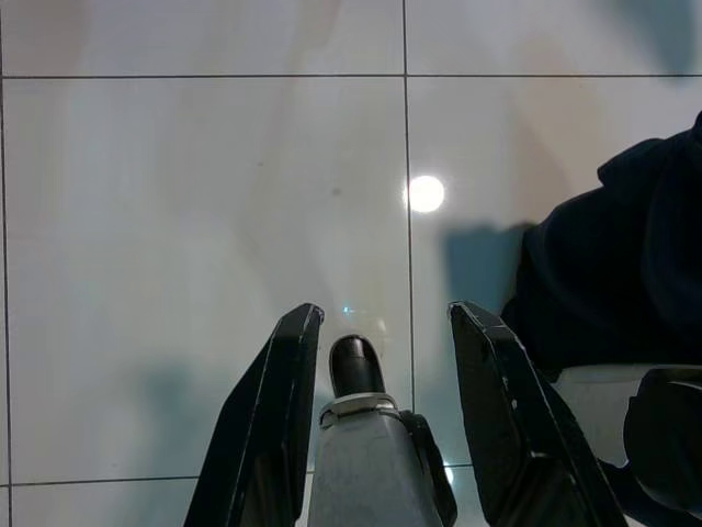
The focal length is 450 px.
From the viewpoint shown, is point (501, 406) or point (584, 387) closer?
point (501, 406)

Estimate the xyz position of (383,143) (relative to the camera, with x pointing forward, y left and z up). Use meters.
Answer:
(0.632, -0.047, 0.166)

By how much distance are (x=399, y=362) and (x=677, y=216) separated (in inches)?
16.16

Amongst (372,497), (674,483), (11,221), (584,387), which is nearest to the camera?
(372,497)

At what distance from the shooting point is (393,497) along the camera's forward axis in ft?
0.620

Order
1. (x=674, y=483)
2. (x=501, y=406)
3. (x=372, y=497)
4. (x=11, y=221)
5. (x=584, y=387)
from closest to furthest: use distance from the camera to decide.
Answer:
(x=501, y=406) < (x=372, y=497) < (x=674, y=483) < (x=584, y=387) < (x=11, y=221)

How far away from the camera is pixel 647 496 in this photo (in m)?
0.316

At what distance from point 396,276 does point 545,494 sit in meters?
0.557

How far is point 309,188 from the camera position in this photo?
62.2 cm

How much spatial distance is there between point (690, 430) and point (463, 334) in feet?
0.886

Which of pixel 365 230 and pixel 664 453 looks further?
pixel 365 230

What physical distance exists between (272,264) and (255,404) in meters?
0.548

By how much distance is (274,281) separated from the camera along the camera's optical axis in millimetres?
613

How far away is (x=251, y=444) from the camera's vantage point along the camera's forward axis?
6.7cm

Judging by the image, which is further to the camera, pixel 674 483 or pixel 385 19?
pixel 385 19

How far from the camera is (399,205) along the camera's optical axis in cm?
63.3

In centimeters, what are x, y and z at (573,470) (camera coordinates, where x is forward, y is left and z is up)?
(6.4, -3.3, -3.2)

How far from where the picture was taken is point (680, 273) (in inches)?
11.89

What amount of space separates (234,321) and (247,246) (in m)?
0.105

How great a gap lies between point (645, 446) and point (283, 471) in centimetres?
33.1

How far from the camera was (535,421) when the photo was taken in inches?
2.76

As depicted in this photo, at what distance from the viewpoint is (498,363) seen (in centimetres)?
8.0

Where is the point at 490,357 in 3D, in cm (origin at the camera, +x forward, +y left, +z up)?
(8.3, -2.7, -1.9)
